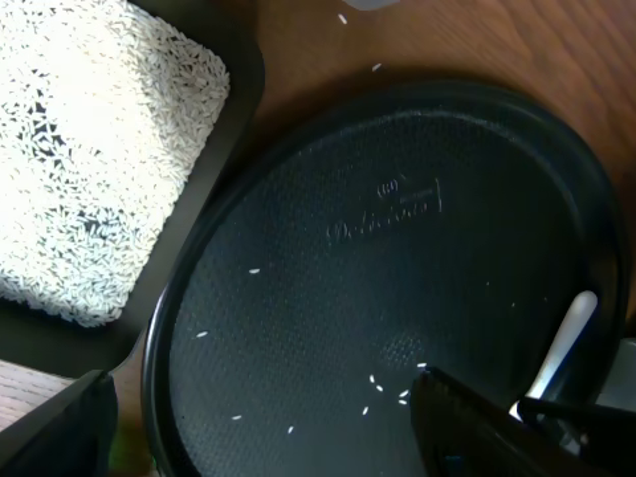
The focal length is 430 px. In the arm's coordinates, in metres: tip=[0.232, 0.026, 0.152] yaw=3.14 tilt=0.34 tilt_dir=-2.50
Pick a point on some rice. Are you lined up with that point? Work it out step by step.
Rice: pixel (43, 146)
Spot straight below the gripper: (189, 233)
Offset right in the picture ≈ -0.070 m
Offset up in the picture ≈ 0.048 m
Picture right, in the arm's axes = (cos(yaw), sin(yaw)) = (cos(3.14), sin(3.14)) = (-1.000, 0.002)
Picture up, in the arm's axes = (-sin(yaw), cos(yaw)) = (-0.002, -1.000)
Move = offset right × picture right + offset up × picture up = -0.070 × (-1.000, 0.002) + 0.048 × (-0.002, -1.000) = (0.070, -0.048) m
New position = tip + move = (0.232, 0.026) + (0.070, -0.048) = (0.302, -0.022) m
Length of the move = √(0.070² + (-0.048)²) = 0.085 m
Lined up (within 0.02 m)? 0.085 ≥ 0.02, so no
